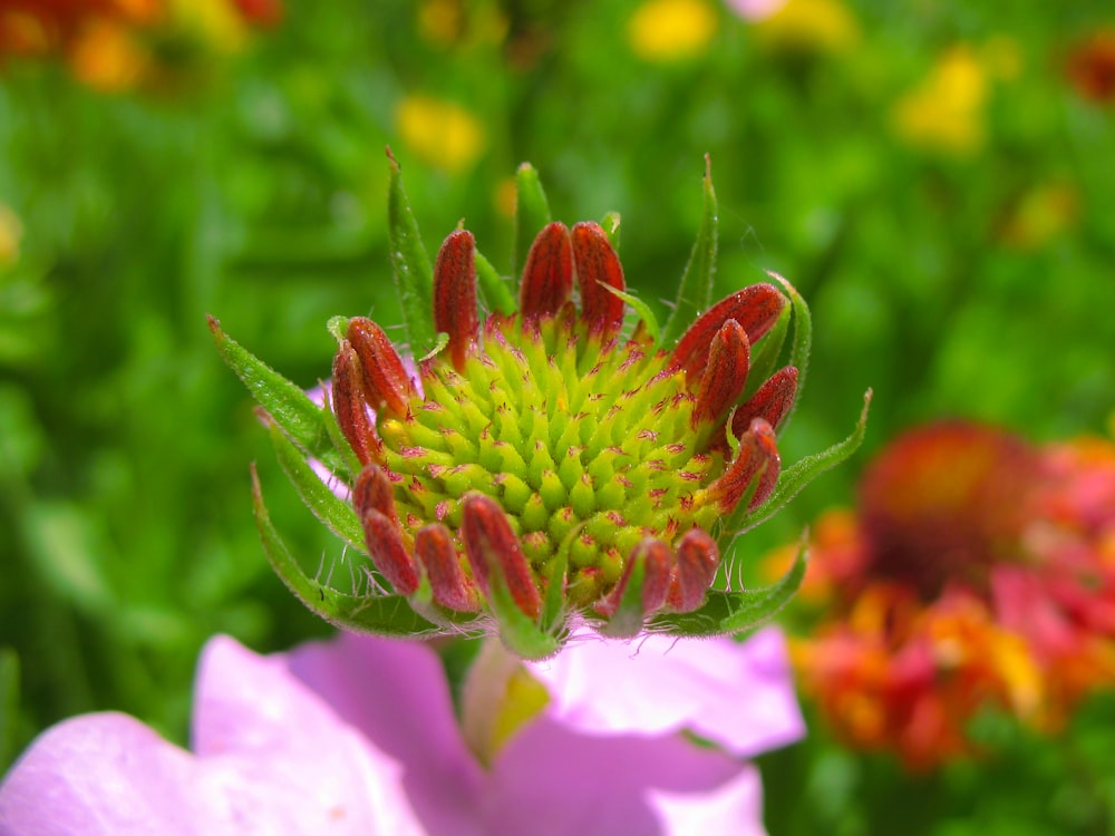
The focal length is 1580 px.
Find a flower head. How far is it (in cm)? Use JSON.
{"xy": [548, 444], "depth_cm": 7.1}
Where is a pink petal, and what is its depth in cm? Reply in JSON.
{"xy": [678, 690], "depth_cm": 8.3}
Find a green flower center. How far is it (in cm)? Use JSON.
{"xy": [555, 446], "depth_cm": 7.1}
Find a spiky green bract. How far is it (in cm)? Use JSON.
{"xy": [328, 596], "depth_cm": 6.3}
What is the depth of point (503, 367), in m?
0.073
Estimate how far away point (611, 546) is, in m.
0.068
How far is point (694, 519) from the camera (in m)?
0.067
